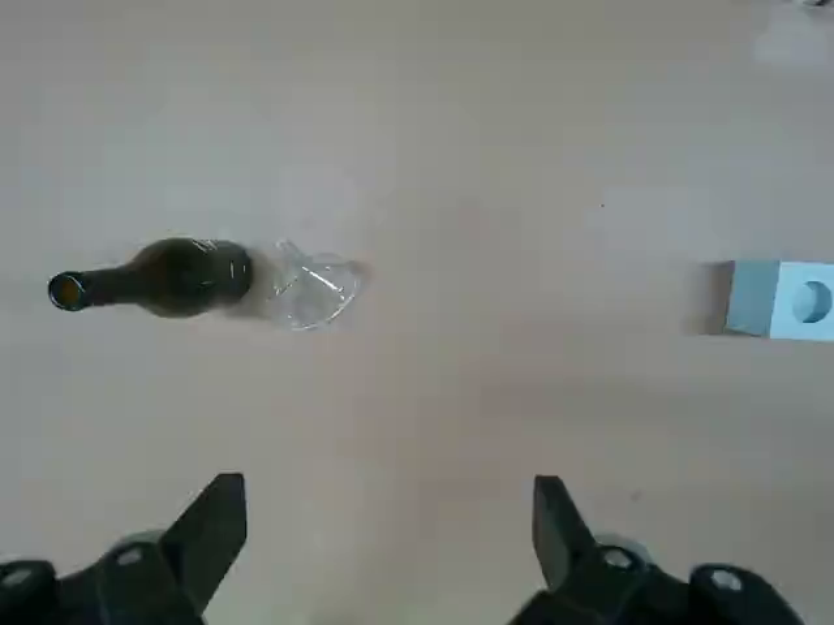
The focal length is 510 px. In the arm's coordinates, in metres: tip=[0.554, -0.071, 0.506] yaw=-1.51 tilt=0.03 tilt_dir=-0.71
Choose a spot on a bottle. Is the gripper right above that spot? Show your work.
Bottle: at (154, 276)
Spot straight below the gripper: (410, 318)
Error right in the image ~ -0.232 m
Error up in the image ~ 0.060 m
Image right, in the arm's axes = (cos(yaw), sin(yaw)) = (cos(-1.51), sin(-1.51)) = (0.061, -0.998)
Image up, in the arm's axes = (-sin(yaw), cos(yaw)) = (0.998, 0.061)
Move = error right * image right + error up * image up = -0.232 * (0.061, -0.998) + 0.060 * (0.998, 0.061) = (0.046, 0.235) m
New position = tip + move = (0.554, -0.071) + (0.046, 0.235) = (0.600, 0.164) m
Distance to move = sqrt(0.046**2 + 0.235**2) = 0.239 m
Lined up (within 0.02 m)? 0.239 >= 0.02, so no
